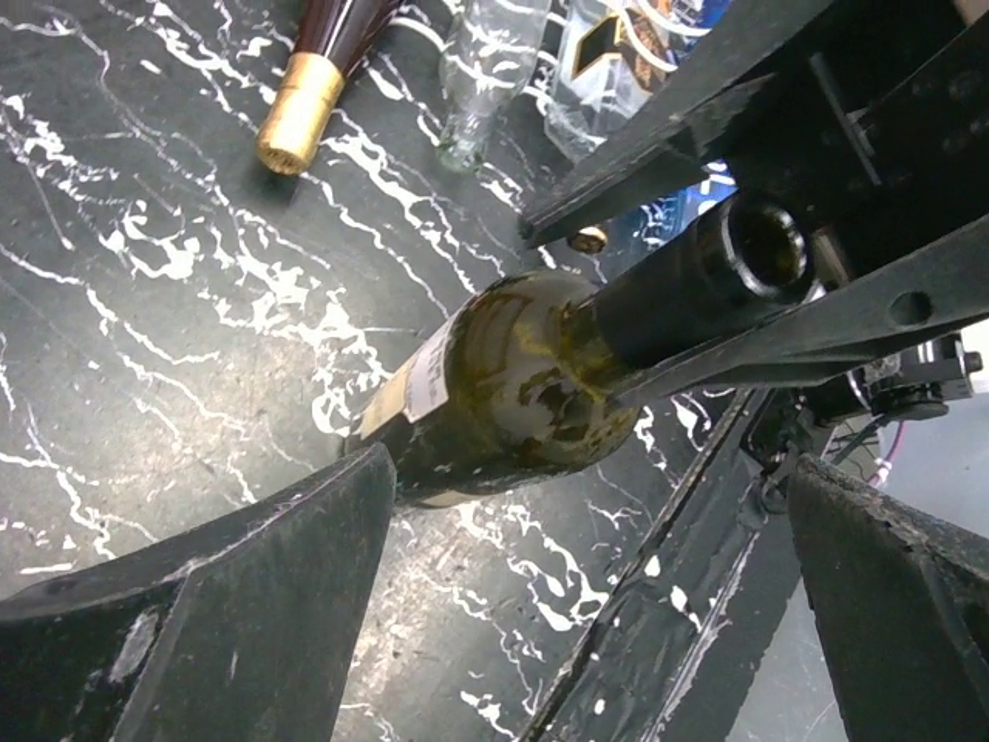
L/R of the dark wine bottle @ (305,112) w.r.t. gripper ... left
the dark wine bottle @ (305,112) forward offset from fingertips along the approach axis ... 259 mm
